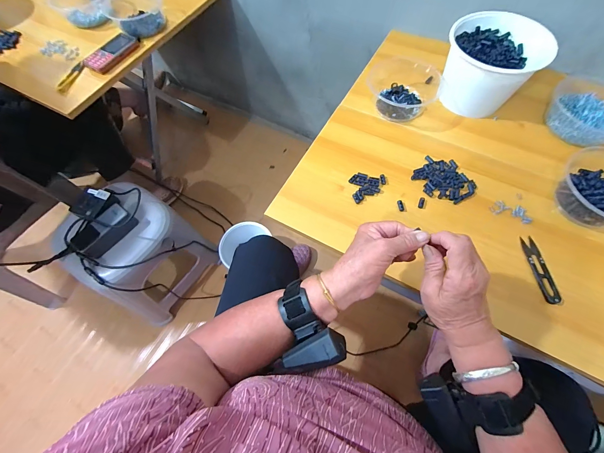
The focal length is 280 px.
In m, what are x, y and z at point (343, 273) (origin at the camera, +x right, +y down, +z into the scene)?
(0.045, 0.051, 0.301)

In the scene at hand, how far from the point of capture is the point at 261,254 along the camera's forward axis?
514 mm

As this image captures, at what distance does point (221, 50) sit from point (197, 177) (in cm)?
47.2

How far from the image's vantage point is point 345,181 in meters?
0.480

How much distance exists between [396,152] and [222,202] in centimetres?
70.5

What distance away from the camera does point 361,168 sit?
0.487 meters

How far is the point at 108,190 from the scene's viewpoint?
692 millimetres

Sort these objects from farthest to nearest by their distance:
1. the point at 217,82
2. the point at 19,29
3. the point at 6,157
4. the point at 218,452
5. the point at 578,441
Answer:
the point at 217,82
the point at 19,29
the point at 6,157
the point at 578,441
the point at 218,452

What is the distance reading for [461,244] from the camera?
272 mm

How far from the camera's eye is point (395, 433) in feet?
0.877

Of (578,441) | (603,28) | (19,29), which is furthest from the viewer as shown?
(19,29)

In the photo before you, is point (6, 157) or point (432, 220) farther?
point (6, 157)

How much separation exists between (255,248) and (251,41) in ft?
2.464

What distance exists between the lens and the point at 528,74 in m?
0.452

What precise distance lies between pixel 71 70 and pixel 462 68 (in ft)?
2.702

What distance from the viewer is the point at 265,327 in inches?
12.07

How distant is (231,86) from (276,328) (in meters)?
1.108

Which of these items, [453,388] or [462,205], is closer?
[453,388]

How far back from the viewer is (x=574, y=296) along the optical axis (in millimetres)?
380

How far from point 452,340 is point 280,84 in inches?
37.24

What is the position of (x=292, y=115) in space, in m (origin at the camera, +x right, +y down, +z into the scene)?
(-0.035, -0.417, 1.038)

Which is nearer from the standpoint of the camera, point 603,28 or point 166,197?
point 603,28

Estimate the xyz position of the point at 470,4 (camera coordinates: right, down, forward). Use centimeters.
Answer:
(32.6, -43.1, 53.6)
